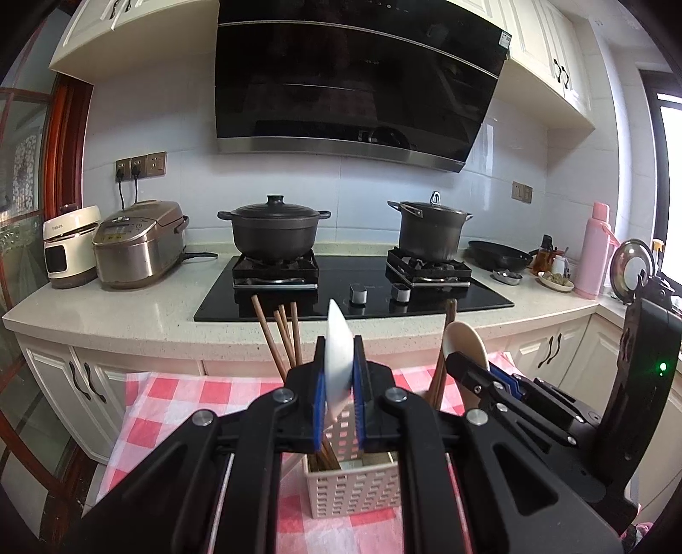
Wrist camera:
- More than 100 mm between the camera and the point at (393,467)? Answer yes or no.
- Yes
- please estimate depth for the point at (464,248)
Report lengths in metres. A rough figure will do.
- ~1.15 m
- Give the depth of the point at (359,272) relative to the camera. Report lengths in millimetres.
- ~794 mm
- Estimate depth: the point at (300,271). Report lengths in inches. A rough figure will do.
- ~26 in
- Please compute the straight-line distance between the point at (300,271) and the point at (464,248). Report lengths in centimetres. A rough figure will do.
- ~86 cm
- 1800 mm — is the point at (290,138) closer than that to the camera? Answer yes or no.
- Yes
